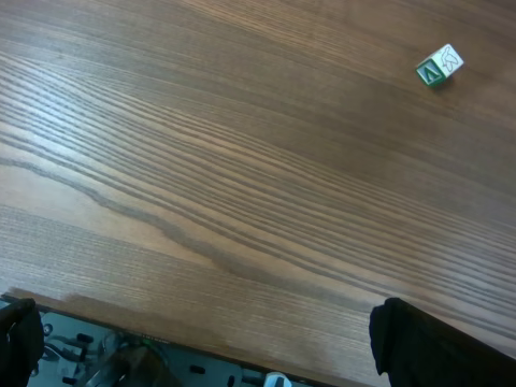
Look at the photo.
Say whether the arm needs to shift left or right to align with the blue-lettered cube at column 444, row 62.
My answer: right.
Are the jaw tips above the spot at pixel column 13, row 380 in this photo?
Yes.
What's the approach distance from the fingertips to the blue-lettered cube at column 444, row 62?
It's 34.7 cm.
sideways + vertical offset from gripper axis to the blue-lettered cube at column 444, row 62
Move 26.2 cm right and 3.4 cm up.
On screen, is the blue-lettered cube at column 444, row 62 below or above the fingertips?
In the picture, the blue-lettered cube at column 444, row 62 is above the fingertips.
